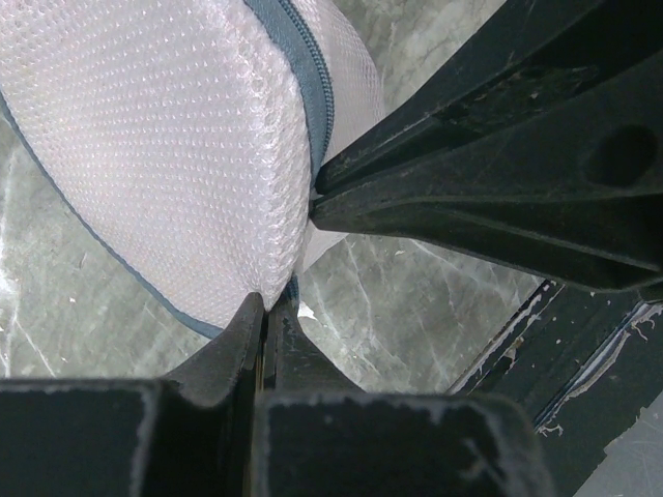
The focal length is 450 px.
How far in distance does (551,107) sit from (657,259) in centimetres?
4.2

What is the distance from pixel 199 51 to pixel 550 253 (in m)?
0.101

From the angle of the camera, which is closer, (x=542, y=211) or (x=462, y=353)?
(x=542, y=211)

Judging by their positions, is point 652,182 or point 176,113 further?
point 176,113

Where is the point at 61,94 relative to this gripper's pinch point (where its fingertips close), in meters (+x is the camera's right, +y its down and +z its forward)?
(-0.080, -0.076, 0.009)

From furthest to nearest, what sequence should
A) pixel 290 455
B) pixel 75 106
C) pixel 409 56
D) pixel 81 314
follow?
pixel 409 56, pixel 81 314, pixel 75 106, pixel 290 455

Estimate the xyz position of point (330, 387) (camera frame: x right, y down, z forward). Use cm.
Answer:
(0.0, 2.4, 7.6)

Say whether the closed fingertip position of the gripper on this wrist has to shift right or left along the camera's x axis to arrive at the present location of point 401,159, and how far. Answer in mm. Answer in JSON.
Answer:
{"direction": "right", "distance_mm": 36}

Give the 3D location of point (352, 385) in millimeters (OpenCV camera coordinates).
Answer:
(4, 24, 78)

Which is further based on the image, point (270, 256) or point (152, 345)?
point (152, 345)

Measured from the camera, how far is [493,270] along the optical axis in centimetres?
31.2

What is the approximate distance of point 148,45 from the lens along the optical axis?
0.120m

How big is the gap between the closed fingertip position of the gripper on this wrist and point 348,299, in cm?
15.1

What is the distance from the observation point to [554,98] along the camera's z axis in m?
0.075

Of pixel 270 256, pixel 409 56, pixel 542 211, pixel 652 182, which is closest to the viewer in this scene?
pixel 652 182

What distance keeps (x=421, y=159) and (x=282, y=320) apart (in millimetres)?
52

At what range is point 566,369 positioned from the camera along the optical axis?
1.054 feet

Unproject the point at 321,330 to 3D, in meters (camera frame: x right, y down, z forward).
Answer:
(-0.007, 0.054, 0.293)

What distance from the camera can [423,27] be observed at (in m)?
0.296

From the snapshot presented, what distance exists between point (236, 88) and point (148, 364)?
22.3 cm

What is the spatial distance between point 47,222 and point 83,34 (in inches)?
6.60

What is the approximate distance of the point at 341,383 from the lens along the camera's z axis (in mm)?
79

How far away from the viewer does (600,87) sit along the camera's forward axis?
0.065 metres

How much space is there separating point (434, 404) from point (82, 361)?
0.291 meters

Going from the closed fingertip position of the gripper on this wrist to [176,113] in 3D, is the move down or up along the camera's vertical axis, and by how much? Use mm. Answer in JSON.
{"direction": "up", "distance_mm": 58}

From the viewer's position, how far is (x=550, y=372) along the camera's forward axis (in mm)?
320

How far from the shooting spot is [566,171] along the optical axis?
69 mm
